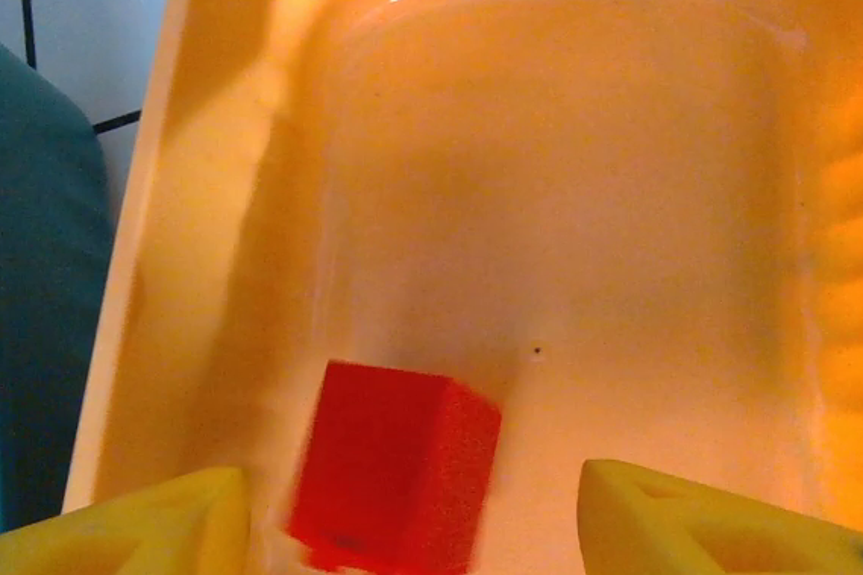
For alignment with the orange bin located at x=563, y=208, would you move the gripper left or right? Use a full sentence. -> To bring the tool in line with the orange bin located at x=563, y=208, nudge it right.
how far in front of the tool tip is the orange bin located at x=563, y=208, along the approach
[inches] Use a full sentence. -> The forward distance from the fingertips along the gripper's pointing direction to the orange bin located at x=563, y=208 is 3.3 in.
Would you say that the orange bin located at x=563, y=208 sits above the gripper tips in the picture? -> Yes.
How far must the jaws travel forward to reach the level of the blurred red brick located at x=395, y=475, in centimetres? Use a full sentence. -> Ignoring sideways offset, the blurred red brick located at x=395, y=475 is ahead of the fingertips along the gripper's pointing direction by 2.2 cm.
